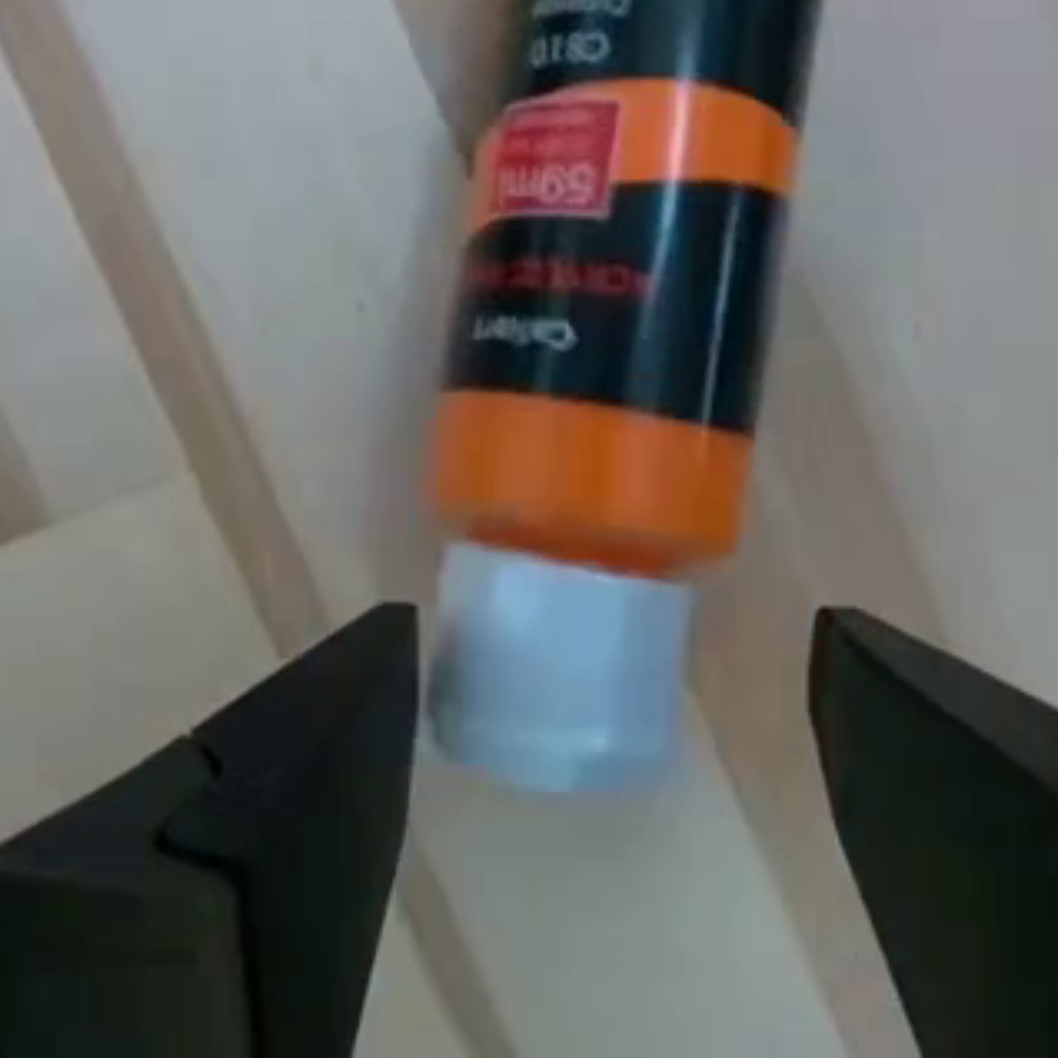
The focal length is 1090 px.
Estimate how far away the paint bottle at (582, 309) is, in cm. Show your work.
Real size ≈ 3.0 cm
Opposite edges: (459, 291), (765, 337)
Apparent size = √((765 - 459)² + (337 - 291)²) = 309 px
Distance = focal length · real size / apparent size = 1090 · 3.0 / 309 = 10.6 cm
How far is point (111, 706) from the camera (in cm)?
12.3
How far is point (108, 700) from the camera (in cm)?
12.3
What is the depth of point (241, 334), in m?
0.126
